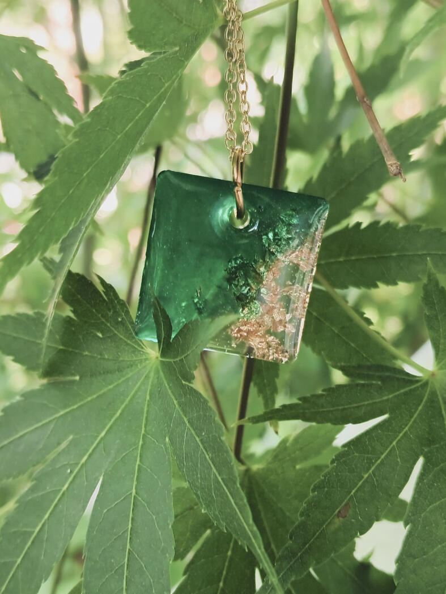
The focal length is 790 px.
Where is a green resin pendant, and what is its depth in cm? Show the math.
Location: (232, 263)
Edges: (152, 215), (305, 306)
Size in the image = sqrt((305 - 152)**2 + (306 - 215)**2) = 178 px
True size ~ 2.6 cm
Distance = focal length * true size / size in the image = 790 * 2.6 / 178 = 11.5 cm
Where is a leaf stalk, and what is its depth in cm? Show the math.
Location: (212, 390)
Edges: (201, 353), (226, 430)
Size in the image = sqrt((226 - 201)**2 + (430 - 353)**2) = 81 px
True size ~ 1.4 cm
Distance = focal length * true size / size in the image = 790 * 1.4 / 81 = 13.7 cm
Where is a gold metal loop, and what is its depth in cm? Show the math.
Location: (238, 182)
Edges: (237, 146), (240, 220)
Size in the image = sqrt((240 - 237)**2 + (220 - 146)**2) = 74 px
True size ~ 1.1 cm
Distance = focal length * true size / size in the image = 790 * 1.1 / 74 = 11.7 cm
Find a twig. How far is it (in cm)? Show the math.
Location: (144, 224)
Edges: (128, 304), (160, 146)
Size in the image = sqrt((160 - 128)**2 + (304 - 146)**2) = 161 px
True size ~ 3.0 cm
Distance = focal length * true size / size in the image = 790 * 3.0 / 161 = 14.7 cm
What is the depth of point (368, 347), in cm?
12.6
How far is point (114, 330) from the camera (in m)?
0.114
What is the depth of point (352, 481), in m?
0.106
